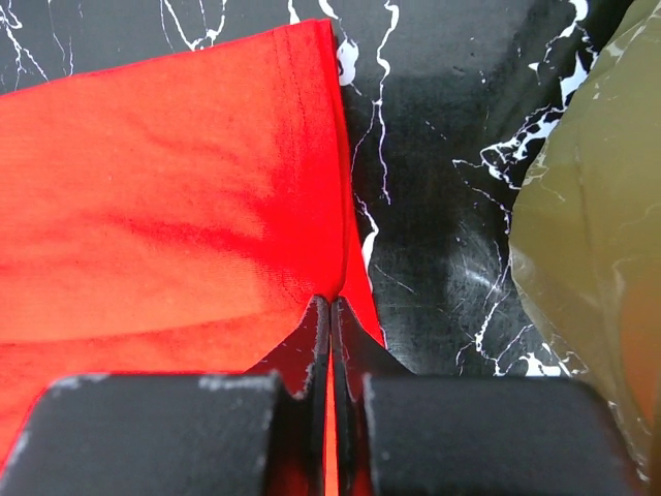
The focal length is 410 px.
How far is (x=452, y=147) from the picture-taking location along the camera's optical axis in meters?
0.191

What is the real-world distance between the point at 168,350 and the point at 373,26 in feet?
0.662

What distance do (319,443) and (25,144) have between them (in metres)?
0.241

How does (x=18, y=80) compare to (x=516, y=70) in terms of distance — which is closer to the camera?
(x=516, y=70)

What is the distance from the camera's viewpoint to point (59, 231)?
22.3 cm

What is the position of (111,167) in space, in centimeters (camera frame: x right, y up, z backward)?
(-11.7, 4.4, -21.0)

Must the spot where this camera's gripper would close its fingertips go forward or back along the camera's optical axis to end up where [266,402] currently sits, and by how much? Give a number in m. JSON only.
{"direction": "back", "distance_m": 0.114}

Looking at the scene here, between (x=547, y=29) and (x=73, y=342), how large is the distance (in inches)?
11.78

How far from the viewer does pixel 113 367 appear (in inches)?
9.44

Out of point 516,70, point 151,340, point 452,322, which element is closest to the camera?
point 516,70

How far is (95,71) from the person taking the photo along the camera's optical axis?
210 mm

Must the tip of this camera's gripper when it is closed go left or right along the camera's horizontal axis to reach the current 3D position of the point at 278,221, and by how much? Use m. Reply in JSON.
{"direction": "left", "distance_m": 0.026}

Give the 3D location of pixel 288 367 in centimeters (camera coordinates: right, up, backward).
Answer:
(-0.9, -2.4, -8.3)

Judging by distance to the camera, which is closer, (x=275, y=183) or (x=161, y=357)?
(x=275, y=183)

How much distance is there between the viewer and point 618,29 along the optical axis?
0.561 ft

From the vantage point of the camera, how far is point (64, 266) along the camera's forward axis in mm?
228

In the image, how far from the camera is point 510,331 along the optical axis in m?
0.203

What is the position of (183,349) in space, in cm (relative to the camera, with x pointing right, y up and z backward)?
(-8.6, -5.5, -22.9)

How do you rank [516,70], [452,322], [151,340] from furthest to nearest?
[151,340] > [452,322] > [516,70]

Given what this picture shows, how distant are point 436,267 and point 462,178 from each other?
0.148 ft

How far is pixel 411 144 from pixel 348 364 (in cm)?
13.7

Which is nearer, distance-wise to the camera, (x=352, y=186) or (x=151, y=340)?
(x=352, y=186)

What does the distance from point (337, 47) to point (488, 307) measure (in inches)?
5.78

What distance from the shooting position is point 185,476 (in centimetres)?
2.9

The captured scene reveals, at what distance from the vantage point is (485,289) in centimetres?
20.1

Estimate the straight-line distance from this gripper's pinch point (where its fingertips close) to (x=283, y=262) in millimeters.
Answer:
62

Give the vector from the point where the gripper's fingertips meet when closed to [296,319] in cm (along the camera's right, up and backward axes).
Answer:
(-1.8, -1.5, -6.1)
